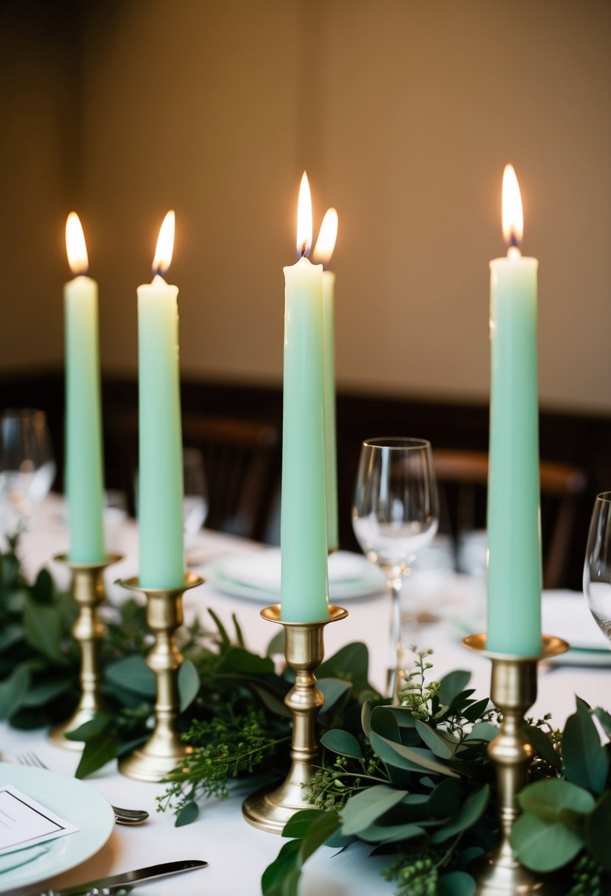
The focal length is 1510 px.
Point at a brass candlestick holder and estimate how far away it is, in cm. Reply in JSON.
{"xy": [303, 722], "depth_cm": 89.8}
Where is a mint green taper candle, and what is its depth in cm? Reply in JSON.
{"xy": [515, 445], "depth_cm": 77.9}
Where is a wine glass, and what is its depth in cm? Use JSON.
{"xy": [395, 519], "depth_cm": 111.7}
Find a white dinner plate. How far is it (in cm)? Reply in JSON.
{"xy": [268, 576], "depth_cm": 144.4}
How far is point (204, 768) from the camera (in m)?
0.916
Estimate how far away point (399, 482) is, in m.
1.106
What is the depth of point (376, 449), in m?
1.086
